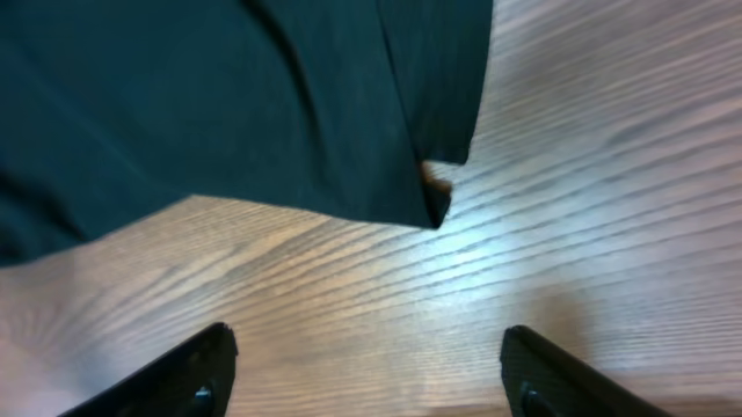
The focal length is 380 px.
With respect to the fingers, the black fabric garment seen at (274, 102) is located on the left.
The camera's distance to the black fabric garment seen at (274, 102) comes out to 20cm.
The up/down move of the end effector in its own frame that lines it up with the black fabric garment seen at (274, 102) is 4cm up.
